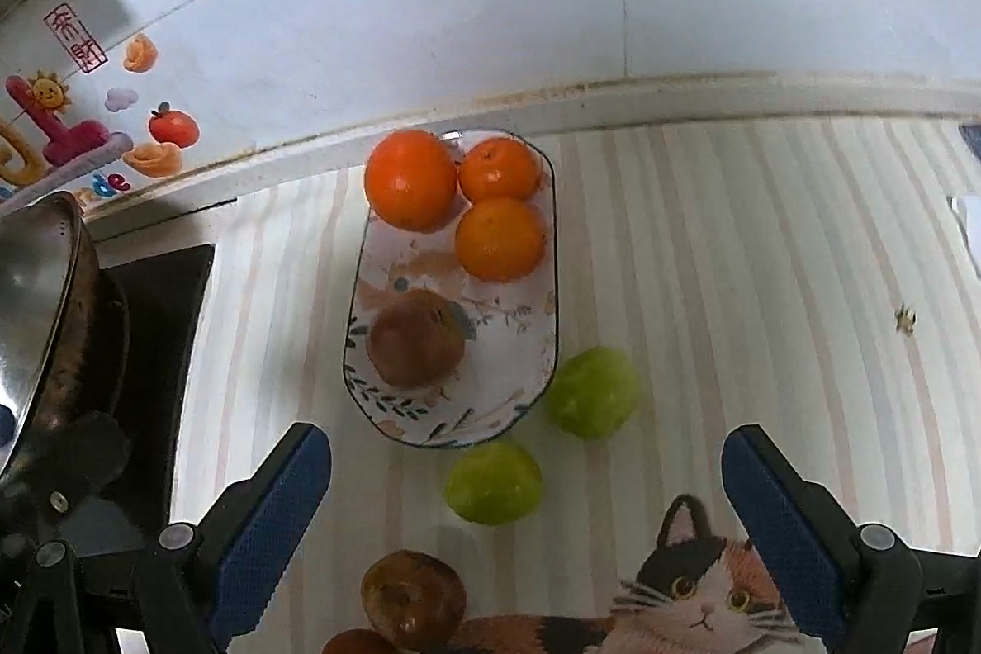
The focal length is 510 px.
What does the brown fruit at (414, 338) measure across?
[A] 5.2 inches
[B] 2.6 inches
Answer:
B
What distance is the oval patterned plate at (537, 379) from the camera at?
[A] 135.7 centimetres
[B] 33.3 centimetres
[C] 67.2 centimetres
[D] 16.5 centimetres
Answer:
B
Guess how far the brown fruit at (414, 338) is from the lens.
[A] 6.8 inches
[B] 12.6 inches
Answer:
B
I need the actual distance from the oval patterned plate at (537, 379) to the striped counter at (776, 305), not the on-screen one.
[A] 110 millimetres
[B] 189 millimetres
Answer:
B
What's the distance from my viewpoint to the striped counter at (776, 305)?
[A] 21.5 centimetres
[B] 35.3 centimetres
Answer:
B
